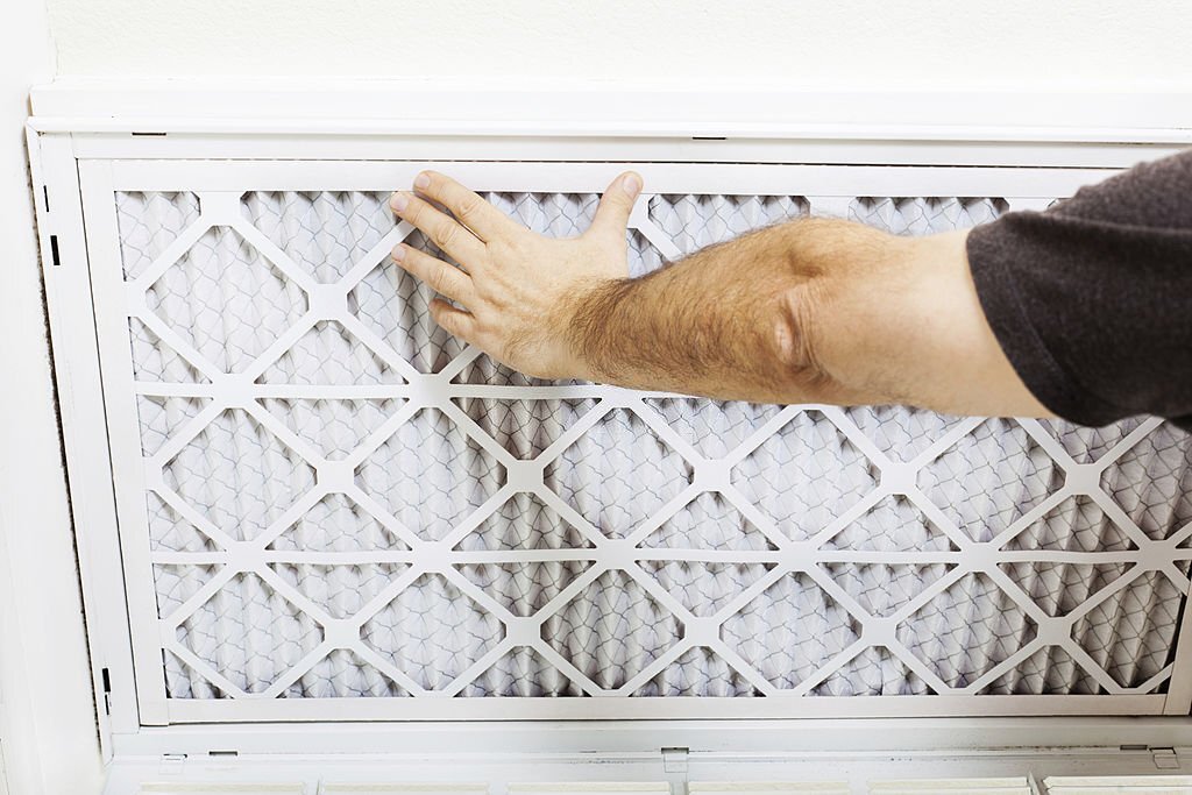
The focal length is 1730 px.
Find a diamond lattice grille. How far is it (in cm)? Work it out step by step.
Location: (600, 492)
Endpoints: (141, 417), (1184, 593)
Span in pixels = √((1184 - 141)² + (593 - 417)²) = 1058 px
True span ≈ 71.0 cm
Depth = focal length · true span / span in pixels = 1730 · 71.0 / 1058 = 116.1 cm
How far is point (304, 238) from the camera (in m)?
1.080
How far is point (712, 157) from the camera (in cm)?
105.5
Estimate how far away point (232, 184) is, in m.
1.060
